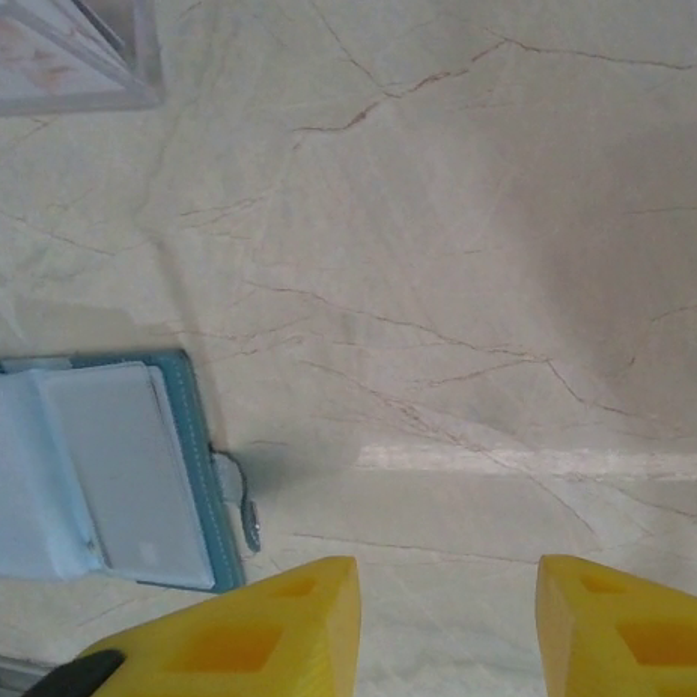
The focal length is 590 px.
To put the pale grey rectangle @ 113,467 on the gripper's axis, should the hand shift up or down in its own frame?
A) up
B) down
B
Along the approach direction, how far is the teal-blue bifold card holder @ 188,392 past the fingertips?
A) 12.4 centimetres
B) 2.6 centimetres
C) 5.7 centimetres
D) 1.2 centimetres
A
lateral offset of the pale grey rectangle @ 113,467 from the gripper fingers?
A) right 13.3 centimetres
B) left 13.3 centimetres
B
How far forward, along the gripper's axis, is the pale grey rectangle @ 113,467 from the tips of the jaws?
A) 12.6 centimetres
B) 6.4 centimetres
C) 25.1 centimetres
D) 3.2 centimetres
A
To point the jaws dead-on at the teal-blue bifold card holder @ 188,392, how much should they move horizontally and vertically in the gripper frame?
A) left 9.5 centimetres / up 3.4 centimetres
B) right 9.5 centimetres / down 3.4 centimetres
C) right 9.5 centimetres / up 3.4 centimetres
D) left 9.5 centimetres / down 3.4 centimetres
D
